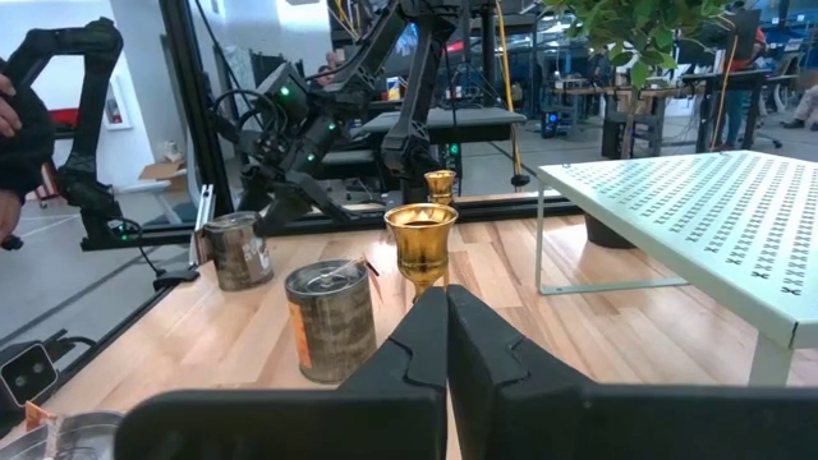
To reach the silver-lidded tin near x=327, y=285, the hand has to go left.
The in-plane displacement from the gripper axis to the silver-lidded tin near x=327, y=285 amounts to 0.08 metres left and 0.11 metres down.
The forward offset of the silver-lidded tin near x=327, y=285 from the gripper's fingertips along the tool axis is 0.22 metres.
